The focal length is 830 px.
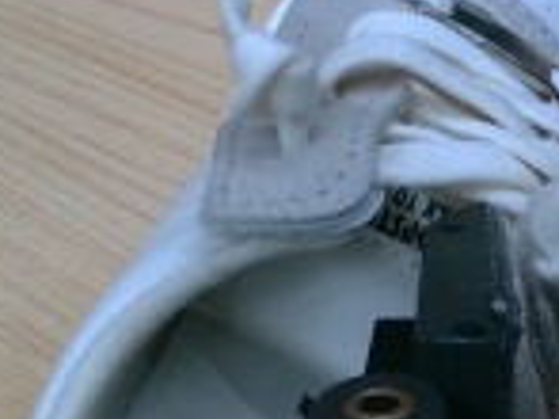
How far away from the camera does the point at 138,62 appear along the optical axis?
0.199 m

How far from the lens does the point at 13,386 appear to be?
0.164 m

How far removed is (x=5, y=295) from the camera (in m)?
0.174

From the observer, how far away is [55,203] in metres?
0.183

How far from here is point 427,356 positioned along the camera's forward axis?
0.240ft

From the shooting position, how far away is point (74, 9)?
8.20 inches

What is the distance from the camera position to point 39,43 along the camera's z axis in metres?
0.204

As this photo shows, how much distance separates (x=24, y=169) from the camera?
0.616ft

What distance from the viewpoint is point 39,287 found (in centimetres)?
17.4
